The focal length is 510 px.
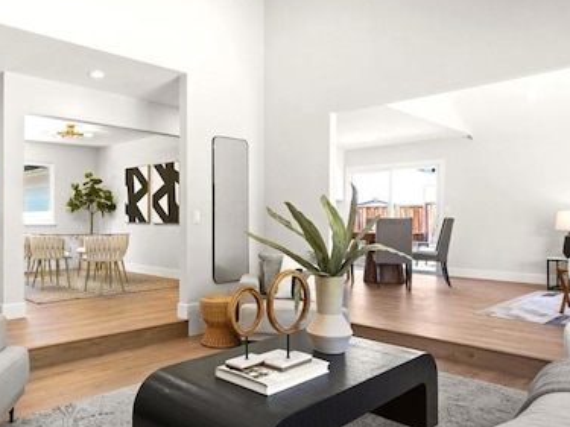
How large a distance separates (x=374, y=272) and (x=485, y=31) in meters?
4.07

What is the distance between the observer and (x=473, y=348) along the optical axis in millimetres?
4178

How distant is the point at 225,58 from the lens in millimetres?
5201

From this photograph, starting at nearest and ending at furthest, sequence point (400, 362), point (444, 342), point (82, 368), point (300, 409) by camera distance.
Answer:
1. point (300, 409)
2. point (400, 362)
3. point (82, 368)
4. point (444, 342)

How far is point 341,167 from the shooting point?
10.4 m

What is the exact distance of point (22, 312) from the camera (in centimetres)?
459

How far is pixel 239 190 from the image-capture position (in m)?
5.38

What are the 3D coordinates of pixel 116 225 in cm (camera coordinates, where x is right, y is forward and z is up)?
(-306, 890, -22)

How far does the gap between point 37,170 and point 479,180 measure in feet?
24.5

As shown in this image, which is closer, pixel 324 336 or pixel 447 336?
pixel 324 336

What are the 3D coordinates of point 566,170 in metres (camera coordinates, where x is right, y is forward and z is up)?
(3.92, 7.98, 0.61)

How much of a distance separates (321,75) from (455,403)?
333 centimetres

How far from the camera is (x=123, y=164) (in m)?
8.70

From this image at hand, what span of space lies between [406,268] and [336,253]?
5183 millimetres

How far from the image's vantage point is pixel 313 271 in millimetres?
2588

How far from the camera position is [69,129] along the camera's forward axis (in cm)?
680

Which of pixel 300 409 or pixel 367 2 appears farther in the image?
pixel 367 2

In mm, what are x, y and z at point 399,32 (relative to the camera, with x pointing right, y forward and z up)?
(1006, 4836, 1644)

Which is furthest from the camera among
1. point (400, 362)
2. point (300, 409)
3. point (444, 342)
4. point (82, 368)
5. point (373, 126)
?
point (373, 126)

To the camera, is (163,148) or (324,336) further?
(163,148)

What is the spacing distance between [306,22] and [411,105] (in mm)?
2073

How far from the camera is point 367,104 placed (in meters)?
5.06

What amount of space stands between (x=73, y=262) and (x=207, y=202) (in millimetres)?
4671
